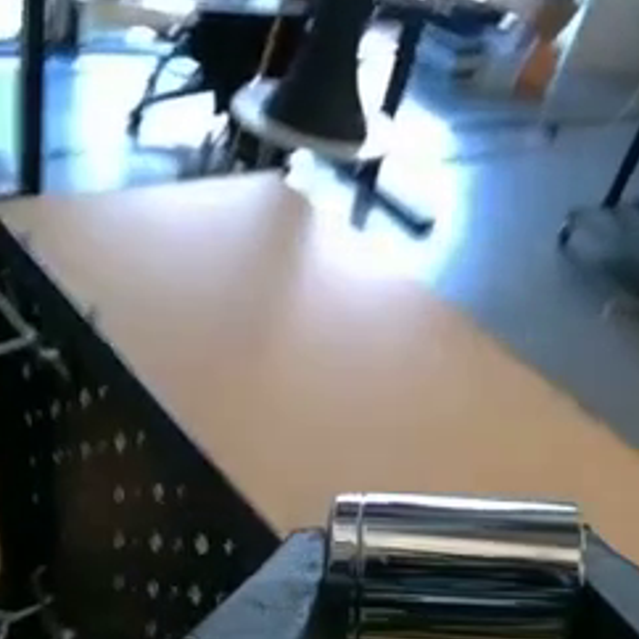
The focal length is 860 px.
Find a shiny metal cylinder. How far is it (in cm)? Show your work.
Position in the image: (458, 571)
Endpoints: (329, 566), (582, 581)
Size in pixels = sqrt((582 - 329)**2 + (581 - 566)**2) = 253 px
Physical size ~ 2.7 cm
Distance = focal length * physical size / size in pixels = 860 * 2.7 / 253 = 9.2 cm
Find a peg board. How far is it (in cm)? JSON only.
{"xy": [122, 537], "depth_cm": 30.4}
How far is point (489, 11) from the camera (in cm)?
285.6
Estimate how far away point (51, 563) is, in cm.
39.0
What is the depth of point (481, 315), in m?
2.960
